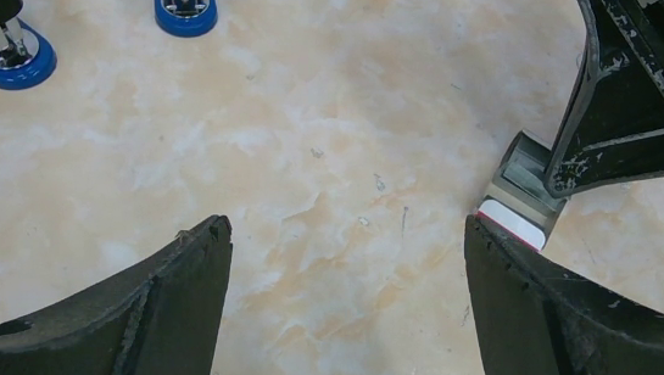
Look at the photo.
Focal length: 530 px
Q1. does pixel 385,38 sit further than 80 centimeters away from the lens
Yes or no?
A1. No

Q2. Report the depth value at pixel 591,345. Report lengths in cm. Tell me briefly.
A2. The range from the camera to pixel 591,345 is 7.4 centimeters.

Q3. dist pixel 67,110 to pixel 385,38? Report lengths in cm. Tell me briefly.
A3. As the crow flies, pixel 67,110 to pixel 385,38 is 19.5 centimeters.

Q4. What's the range from the camera to pixel 254,302? Report lengths in cm. Tell me briefly.
A4. Pixel 254,302 sits 24.9 centimeters from the camera.

Q5. Depth-wise, which is further back, pixel 578,296 or pixel 299,155? Use a full sentence.
A5. Of the pair pixel 578,296 and pixel 299,155, the one farther out is pixel 299,155.

Q6. How far does pixel 67,110 lie from the point of view of this shot? Report lengths in cm. Use a full sentence.
A6. As far as I can tell, pixel 67,110 is 28.0 centimeters from the camera.

Q7. How far off is pixel 18,45 from whoever took this picture? Report lengths in cm. Tell me briefly.
A7. The distance between the lens and pixel 18,45 is 27.3 centimeters.

Q8. Checking: how far is pixel 18,45 from pixel 254,302? Report lengths in cm. Tell me briefly.
A8. The distance from pixel 18,45 to pixel 254,302 is 18.2 centimeters.

